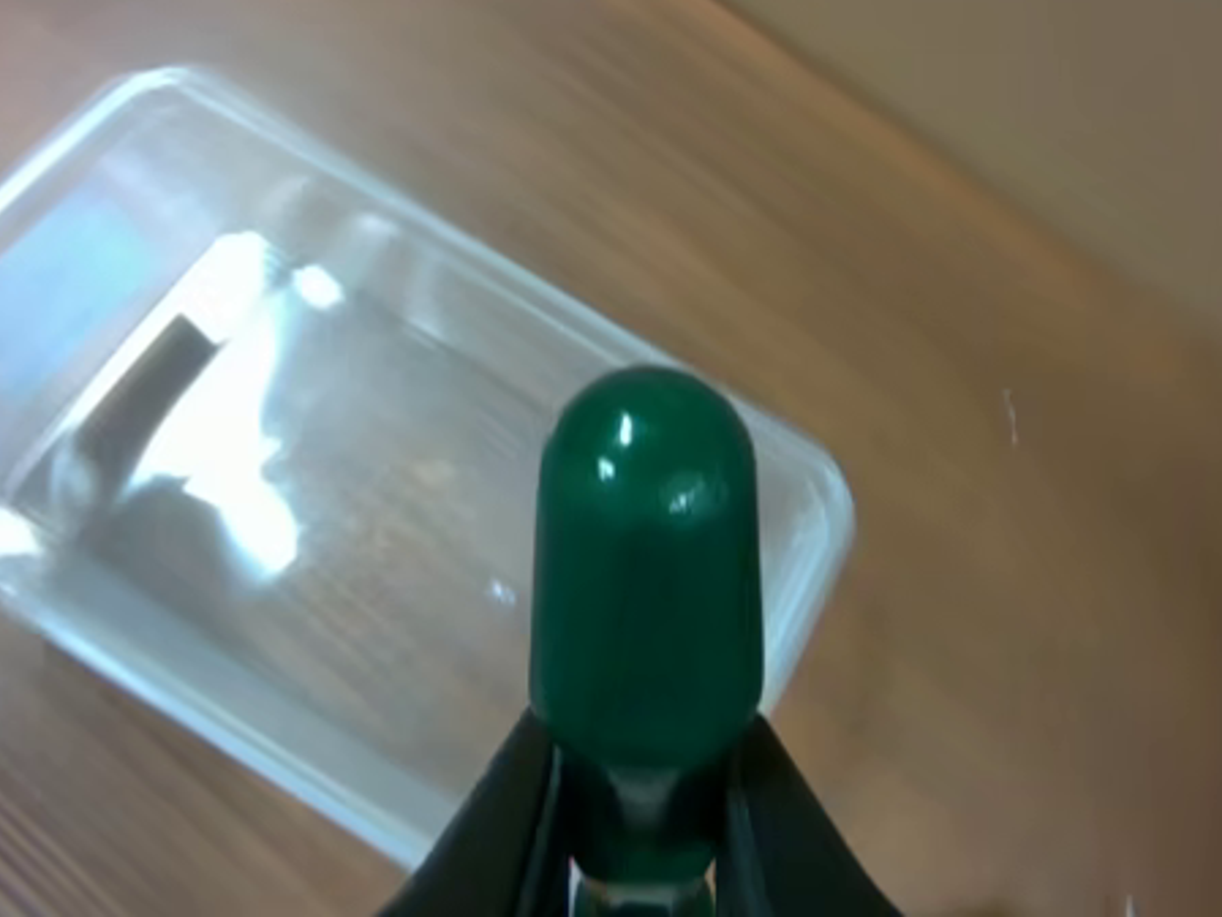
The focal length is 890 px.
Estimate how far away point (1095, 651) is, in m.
0.425
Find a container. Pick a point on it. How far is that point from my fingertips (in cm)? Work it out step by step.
Where the fingertips would meet: pixel (640, 748), depth ≈ 9.5 cm
Container: pixel (189, 404), depth ≈ 38.7 cm
Ahead = object depth - fingertip depth = 38.7 - 9.5 = 29.2 cm
Right of the fingertips ≈ -19.9 cm
Down from the fingertips ≈ -4.4 cm
Total distance = sqrt(ahead^2 + right^2 + down^2) = sqrt(29.2^2 + (-19.9)^2 + (-4.4)^2) = 35.6 cm
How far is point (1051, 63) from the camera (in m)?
0.411
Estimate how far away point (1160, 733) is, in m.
0.418
